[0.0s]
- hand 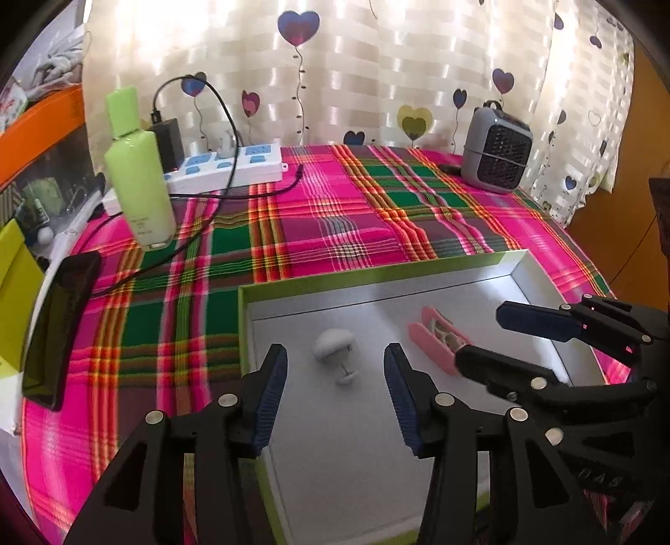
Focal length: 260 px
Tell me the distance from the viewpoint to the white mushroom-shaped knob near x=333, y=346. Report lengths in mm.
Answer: 135 mm, roughly.
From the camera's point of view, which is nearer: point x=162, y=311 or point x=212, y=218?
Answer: It's point x=162, y=311.
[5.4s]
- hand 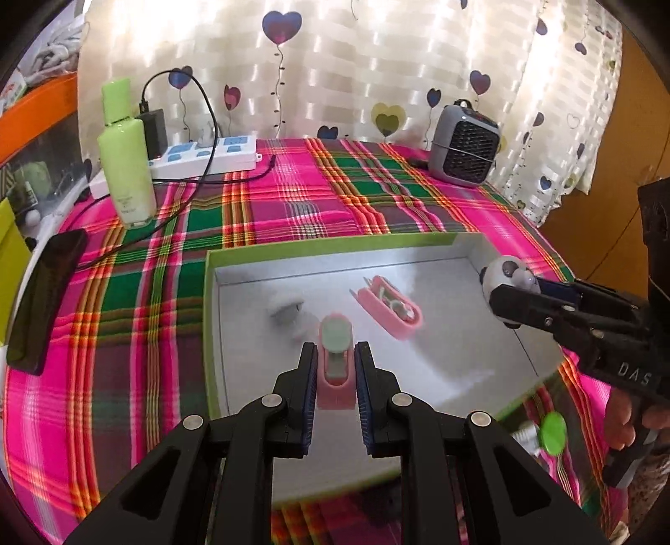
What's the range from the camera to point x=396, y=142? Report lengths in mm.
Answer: Depth: 478 mm.
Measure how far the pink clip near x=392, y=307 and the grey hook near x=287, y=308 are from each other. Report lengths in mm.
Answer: approx 69 mm
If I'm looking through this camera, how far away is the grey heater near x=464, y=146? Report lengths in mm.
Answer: I'd estimate 318 mm.
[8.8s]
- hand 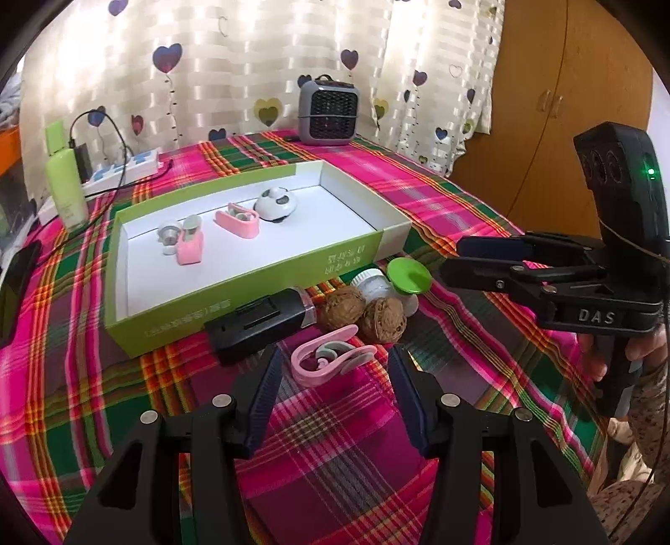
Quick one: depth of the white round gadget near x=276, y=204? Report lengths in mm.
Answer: It's 234 mm away.
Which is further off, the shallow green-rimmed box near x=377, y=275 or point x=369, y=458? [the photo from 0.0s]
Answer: The shallow green-rimmed box near x=377, y=275 is more distant.
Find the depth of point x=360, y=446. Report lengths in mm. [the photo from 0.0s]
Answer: I'd estimate 119 mm.
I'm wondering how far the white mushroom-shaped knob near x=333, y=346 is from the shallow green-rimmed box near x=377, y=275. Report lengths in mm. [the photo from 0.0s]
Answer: Approximately 53 mm.
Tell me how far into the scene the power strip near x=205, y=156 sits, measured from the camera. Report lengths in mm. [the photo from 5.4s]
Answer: Close to 265 mm.
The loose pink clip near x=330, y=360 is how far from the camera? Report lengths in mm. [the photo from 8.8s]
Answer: Depth: 144 mm.
